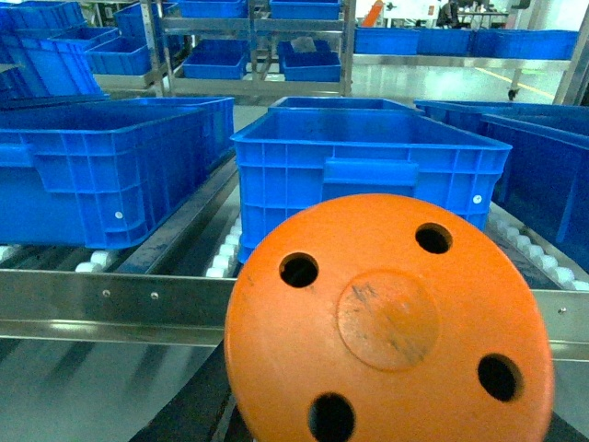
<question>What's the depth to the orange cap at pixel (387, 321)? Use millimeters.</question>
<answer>about 70mm</answer>
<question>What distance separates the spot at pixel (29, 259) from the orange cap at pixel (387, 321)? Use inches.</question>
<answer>about 25.7in</answer>
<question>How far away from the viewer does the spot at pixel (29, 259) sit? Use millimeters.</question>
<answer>about 561mm</answer>
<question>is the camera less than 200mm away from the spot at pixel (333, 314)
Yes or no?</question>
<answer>yes</answer>
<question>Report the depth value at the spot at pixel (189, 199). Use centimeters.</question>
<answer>about 67.2cm</answer>
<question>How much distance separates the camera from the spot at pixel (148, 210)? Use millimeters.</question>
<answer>about 558mm</answer>
